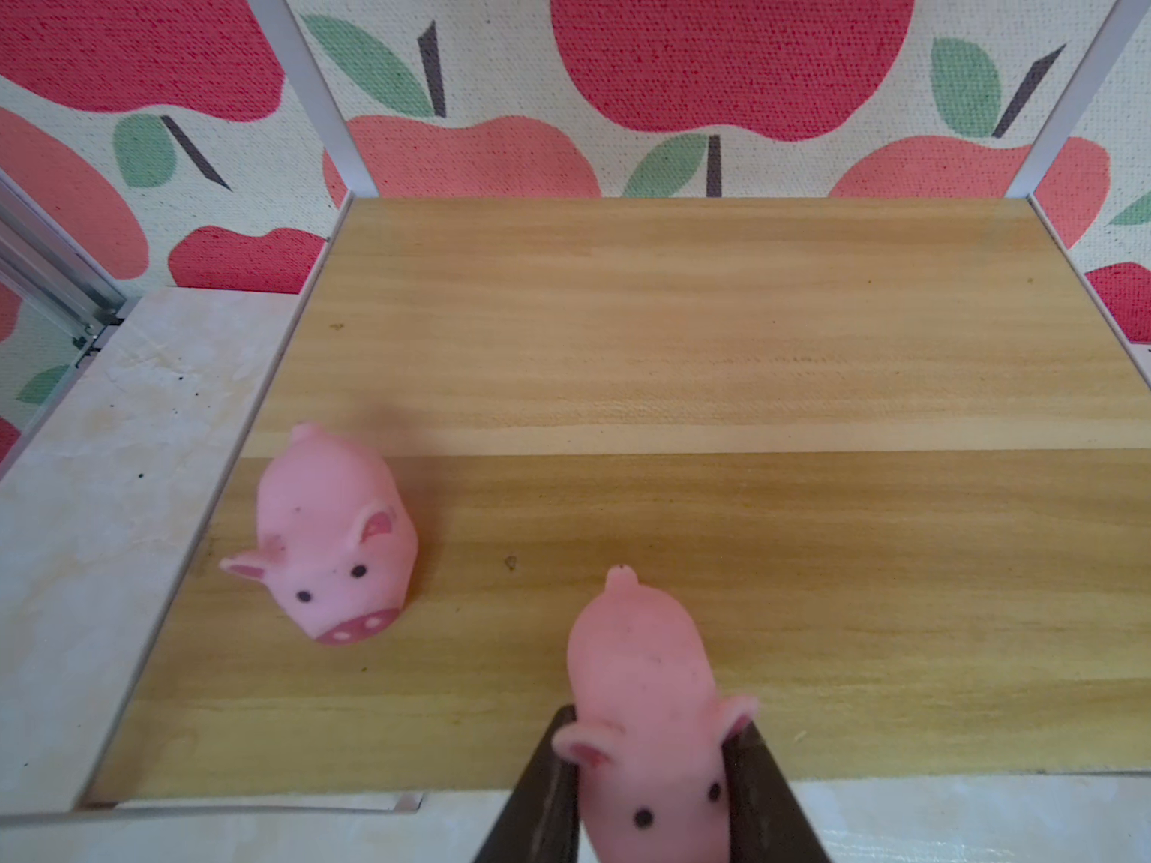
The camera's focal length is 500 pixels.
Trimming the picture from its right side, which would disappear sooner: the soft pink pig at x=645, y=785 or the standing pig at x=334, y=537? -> The soft pink pig
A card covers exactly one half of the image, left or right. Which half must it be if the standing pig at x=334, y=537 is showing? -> Right
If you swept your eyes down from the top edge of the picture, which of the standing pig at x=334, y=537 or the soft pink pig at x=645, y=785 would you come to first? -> The standing pig
